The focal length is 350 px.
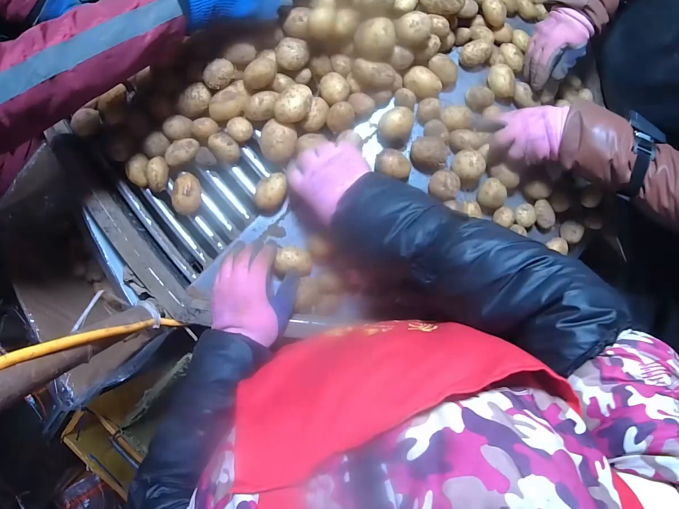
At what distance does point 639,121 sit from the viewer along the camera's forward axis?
1.089ft

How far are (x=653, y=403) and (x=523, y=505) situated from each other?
113mm

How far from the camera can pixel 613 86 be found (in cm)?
40.8

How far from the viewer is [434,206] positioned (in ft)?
1.094

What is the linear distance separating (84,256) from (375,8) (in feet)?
2.585

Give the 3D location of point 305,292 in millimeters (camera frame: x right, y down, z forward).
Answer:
(-48, 54, 493)

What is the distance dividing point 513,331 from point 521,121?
332 mm

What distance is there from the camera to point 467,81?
0.520 m

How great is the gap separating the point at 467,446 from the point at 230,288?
0.348m

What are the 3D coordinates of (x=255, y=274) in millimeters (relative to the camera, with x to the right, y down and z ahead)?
(-106, 26, 433)

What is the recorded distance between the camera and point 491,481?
0.118 metres

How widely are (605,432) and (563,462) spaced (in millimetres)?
62

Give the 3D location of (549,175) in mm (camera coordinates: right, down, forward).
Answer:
(338, -128, 484)

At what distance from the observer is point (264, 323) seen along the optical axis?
41.8cm

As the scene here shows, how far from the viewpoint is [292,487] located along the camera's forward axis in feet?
0.513

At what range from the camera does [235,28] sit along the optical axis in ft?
1.274

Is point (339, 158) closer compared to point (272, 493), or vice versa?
point (272, 493)

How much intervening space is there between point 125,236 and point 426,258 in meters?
0.408

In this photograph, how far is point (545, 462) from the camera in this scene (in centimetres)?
11.8
